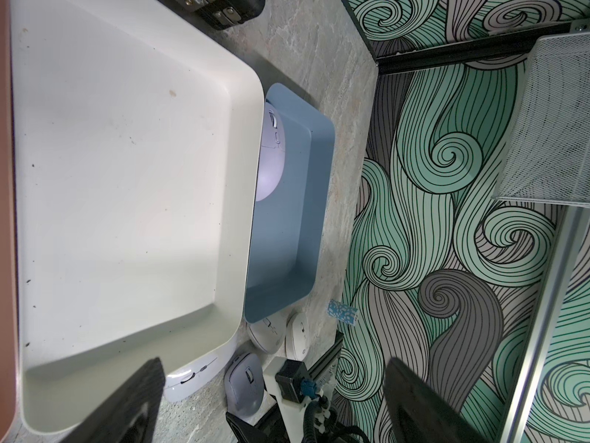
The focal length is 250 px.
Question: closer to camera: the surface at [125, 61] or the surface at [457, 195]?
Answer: the surface at [125, 61]

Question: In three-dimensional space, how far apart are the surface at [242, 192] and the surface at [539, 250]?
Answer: 66 centimeters

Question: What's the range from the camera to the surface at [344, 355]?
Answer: 79 centimeters

